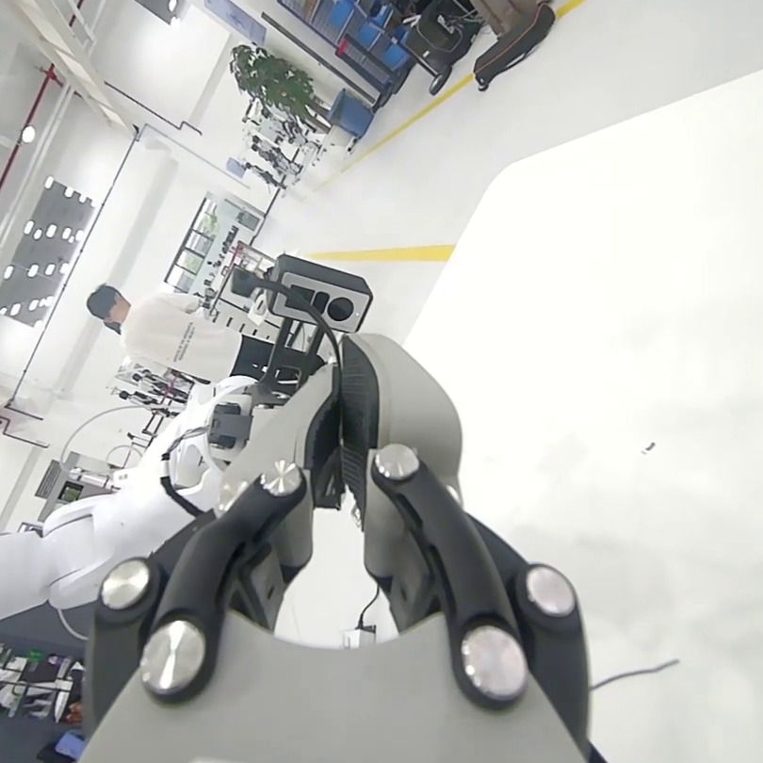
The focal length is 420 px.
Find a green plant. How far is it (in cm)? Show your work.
Location: (266, 77)
Opposite edges: (232, 57), (320, 110)
Apparent size = sqrt((320 - 232)**2 + (110 - 57)**2) = 103 px
Actual size ~ 118.1 cm
Distance = focal length * actual size / apparent size = 420 * 118.1 / 103 = 481.6 cm
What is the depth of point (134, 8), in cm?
582.1
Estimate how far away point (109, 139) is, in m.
6.29
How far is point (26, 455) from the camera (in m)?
6.22
